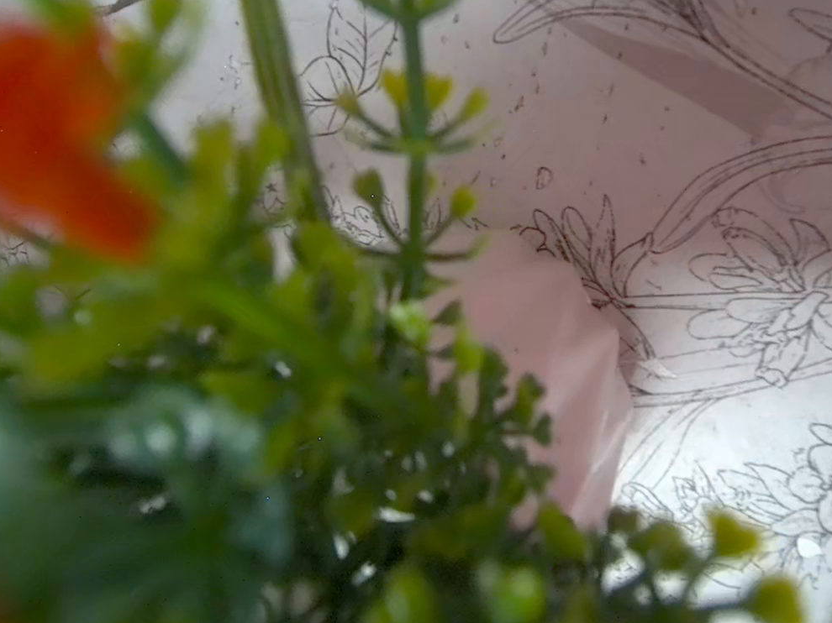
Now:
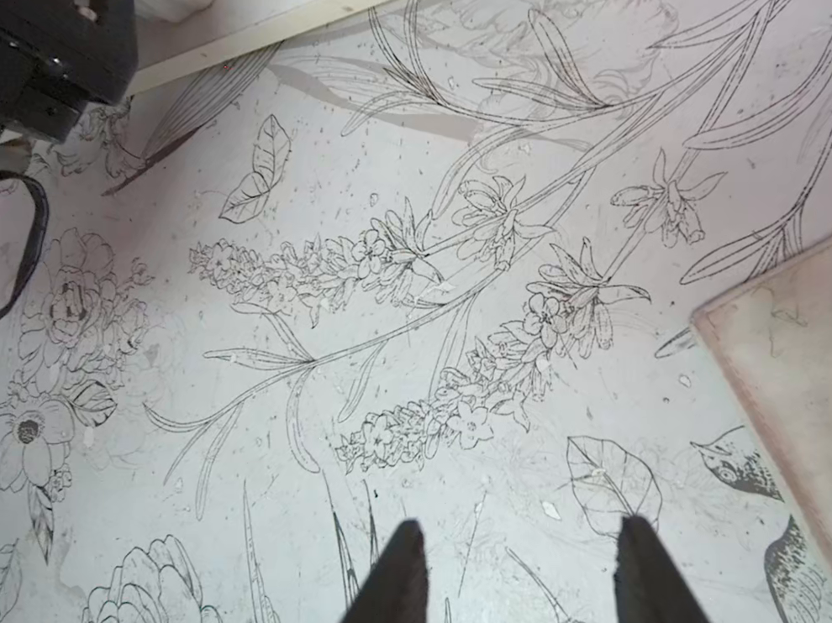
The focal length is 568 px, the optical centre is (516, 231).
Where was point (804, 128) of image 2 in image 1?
out of view
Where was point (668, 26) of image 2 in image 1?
out of view
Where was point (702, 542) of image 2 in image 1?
out of view
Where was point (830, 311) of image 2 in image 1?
out of view
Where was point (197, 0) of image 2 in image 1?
out of view
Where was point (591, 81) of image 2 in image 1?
out of view
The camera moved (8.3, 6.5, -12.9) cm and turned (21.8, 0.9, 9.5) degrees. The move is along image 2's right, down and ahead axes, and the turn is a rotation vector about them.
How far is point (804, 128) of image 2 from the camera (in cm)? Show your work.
In image 1: out of view, so can't triangulate
Depth ≈ 21.9 cm
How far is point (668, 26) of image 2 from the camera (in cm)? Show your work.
In image 1: out of view, so can't triangulate
Depth ≈ 24.7 cm
